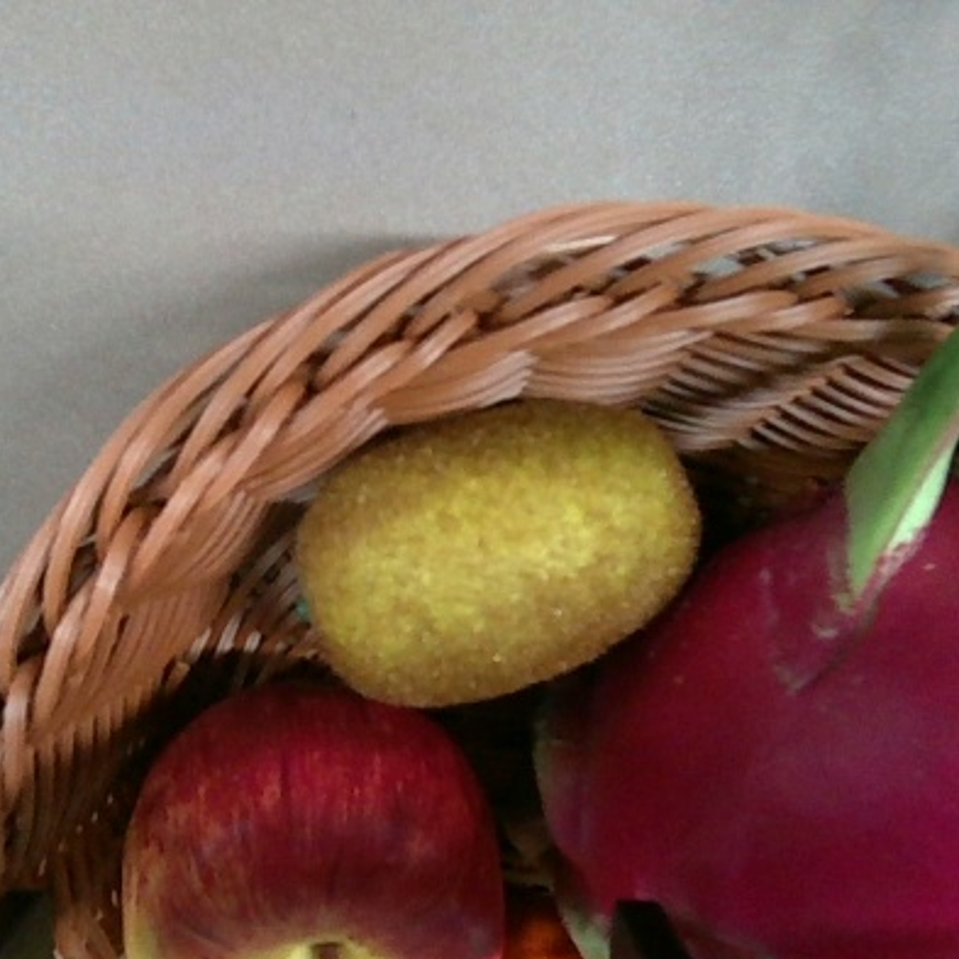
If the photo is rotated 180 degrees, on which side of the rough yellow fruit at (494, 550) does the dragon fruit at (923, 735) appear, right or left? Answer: Left.
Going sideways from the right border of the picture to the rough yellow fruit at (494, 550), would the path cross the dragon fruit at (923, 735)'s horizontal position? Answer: Yes.
